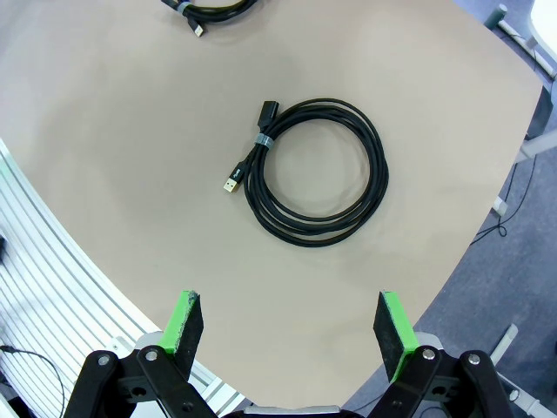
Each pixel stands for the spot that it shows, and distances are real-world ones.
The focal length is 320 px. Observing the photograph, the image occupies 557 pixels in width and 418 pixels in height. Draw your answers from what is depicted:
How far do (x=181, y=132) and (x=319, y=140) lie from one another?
0.161 metres

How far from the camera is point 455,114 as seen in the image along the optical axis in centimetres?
32.9

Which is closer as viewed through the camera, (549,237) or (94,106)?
(94,106)

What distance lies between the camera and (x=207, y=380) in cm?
47.3

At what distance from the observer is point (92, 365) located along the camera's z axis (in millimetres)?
76

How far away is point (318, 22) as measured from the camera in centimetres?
34.6

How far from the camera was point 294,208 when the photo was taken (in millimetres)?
336

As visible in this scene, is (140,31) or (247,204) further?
(140,31)

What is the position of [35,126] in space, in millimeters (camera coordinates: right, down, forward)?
(-379, -140, 369)

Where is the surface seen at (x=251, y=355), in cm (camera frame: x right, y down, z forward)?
(-3.1, 15.6, 32.9)

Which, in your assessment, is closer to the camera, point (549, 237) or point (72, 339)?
point (72, 339)

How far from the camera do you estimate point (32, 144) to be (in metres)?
0.367

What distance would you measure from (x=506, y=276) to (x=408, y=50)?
1.237 meters

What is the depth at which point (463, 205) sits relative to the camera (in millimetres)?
323

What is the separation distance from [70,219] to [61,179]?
0.058 meters

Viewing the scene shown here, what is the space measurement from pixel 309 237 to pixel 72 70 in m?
0.426

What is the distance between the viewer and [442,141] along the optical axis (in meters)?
0.328
